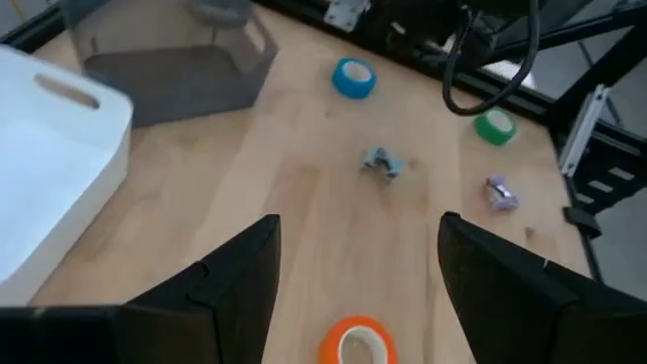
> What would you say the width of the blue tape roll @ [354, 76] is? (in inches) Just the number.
2.4
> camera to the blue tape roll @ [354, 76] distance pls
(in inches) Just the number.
20.5
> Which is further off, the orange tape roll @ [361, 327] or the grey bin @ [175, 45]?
grey bin
